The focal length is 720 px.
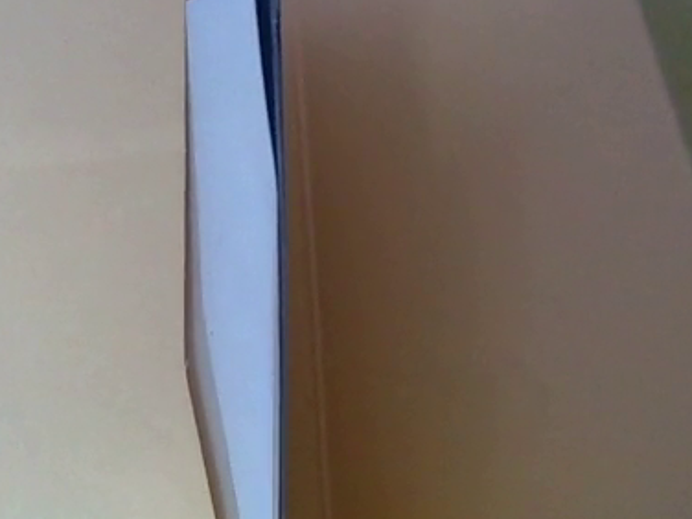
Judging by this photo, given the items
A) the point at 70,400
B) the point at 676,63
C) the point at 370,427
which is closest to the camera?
the point at 676,63

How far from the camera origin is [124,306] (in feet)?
0.366

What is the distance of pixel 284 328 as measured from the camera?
9.8cm

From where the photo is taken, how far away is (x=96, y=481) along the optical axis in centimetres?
12.2

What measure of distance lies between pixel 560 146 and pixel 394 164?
19 mm

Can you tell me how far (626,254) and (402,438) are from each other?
0.121ft

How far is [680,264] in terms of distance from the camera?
82mm

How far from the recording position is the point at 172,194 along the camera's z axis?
104 millimetres

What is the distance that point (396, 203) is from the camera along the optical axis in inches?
3.63

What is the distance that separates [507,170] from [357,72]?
2.2cm

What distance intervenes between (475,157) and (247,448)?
0.054m

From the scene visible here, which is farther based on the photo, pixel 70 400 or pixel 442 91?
pixel 70 400

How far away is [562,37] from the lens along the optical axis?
3.23 inches

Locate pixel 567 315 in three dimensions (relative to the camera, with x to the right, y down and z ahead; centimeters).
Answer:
(2.6, 0.7, 8.7)

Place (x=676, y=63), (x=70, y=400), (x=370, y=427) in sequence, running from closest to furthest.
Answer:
(x=676, y=63) → (x=370, y=427) → (x=70, y=400)

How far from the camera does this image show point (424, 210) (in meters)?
0.091

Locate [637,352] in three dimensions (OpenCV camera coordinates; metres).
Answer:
(0.033, 0.011, 0.085)

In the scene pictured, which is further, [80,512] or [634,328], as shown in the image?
[80,512]

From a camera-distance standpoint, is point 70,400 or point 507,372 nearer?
point 507,372

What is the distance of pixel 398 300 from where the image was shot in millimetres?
94

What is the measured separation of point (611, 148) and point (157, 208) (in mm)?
61

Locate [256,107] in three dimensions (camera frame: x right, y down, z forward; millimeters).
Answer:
(-12, -19, 93)
